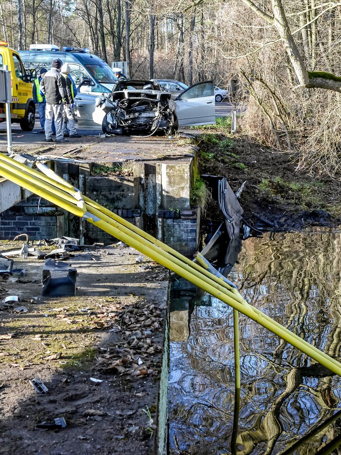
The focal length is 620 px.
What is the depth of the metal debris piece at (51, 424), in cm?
350.6
